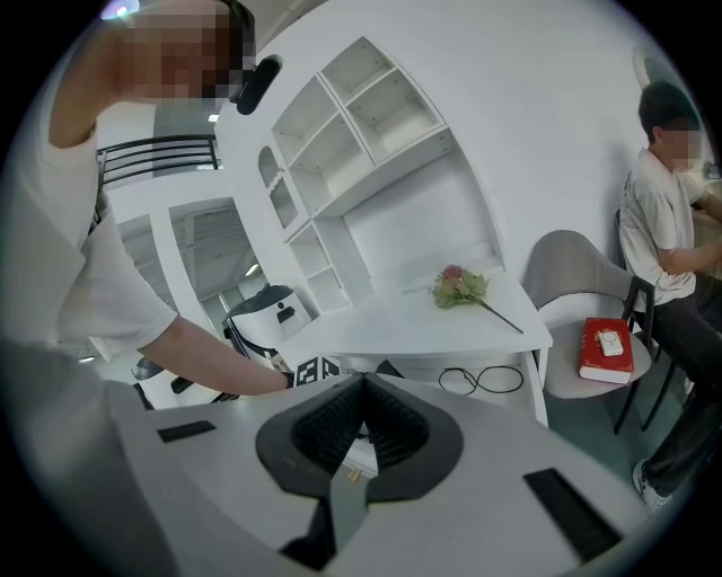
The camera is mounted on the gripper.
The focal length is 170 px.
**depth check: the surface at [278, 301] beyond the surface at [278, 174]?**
yes

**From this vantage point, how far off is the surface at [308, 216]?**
The surface at [308, 216] sits about 31.0in away.

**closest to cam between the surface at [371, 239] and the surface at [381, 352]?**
The surface at [381, 352] is closer to the camera.

